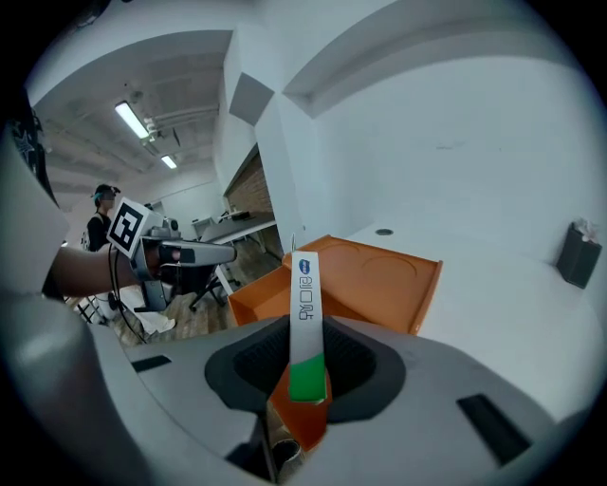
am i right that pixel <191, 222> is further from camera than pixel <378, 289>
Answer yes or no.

Yes.

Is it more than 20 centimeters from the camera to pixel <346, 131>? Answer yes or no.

Yes.

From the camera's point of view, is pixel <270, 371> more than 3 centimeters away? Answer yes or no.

Yes.

